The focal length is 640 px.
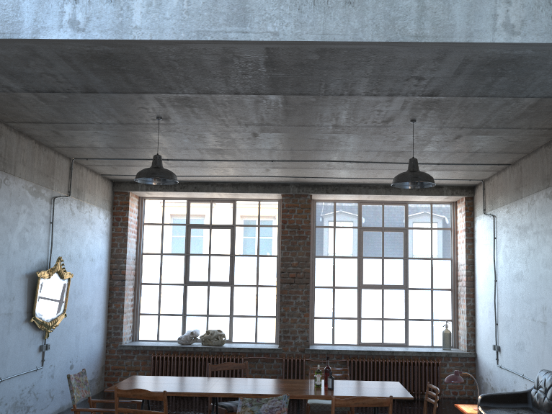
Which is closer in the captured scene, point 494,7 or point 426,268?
point 494,7

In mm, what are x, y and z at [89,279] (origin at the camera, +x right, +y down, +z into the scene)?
(-3186, 1233, 11013)

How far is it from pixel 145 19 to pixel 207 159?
239 inches

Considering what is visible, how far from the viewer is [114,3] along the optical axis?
3.88m

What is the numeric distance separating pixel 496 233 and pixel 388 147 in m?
2.88

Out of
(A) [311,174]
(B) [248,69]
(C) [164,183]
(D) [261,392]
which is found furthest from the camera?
(A) [311,174]

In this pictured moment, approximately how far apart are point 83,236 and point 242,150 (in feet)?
11.0

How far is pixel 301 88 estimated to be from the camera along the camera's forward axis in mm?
4717

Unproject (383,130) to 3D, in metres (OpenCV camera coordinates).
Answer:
(1.33, -0.94, 7.83)

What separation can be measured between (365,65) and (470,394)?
8997 millimetres

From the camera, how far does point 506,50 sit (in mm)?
3844

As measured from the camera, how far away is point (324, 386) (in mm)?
6877

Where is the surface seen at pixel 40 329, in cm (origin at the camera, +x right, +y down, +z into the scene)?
(-325, 169, 892)

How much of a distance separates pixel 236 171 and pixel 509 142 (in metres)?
4.54

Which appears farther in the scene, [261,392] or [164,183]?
[164,183]

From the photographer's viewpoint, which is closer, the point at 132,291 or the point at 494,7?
the point at 494,7

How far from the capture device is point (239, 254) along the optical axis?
12.8 meters

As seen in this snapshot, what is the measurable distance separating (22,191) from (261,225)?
212 inches

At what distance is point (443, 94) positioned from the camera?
477 centimetres

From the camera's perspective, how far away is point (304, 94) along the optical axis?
4859 mm

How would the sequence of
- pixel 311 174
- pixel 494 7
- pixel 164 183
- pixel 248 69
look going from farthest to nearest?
pixel 311 174
pixel 164 183
pixel 248 69
pixel 494 7

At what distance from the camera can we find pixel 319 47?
12.8ft

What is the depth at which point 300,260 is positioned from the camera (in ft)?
39.2
